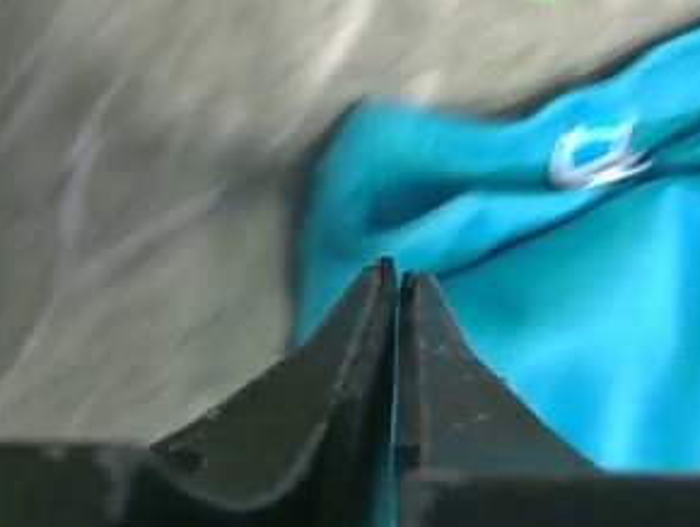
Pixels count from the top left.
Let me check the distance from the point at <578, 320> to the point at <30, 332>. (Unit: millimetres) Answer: ~116 mm
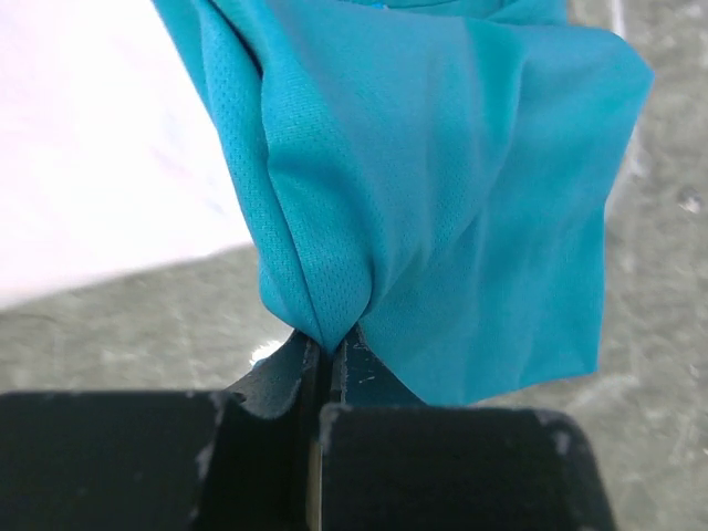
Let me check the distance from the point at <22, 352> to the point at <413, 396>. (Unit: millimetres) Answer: ~320 mm
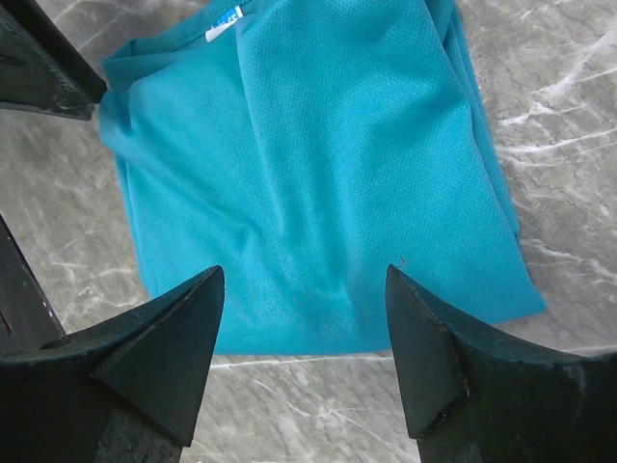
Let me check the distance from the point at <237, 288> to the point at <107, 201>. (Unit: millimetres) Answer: ~154 mm
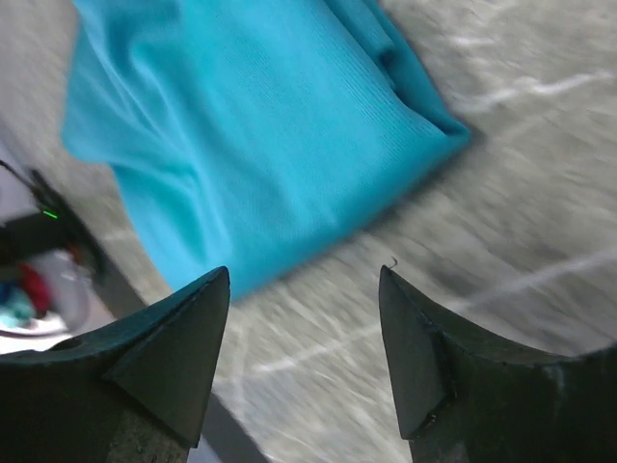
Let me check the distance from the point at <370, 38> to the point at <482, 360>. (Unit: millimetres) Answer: ~109 mm
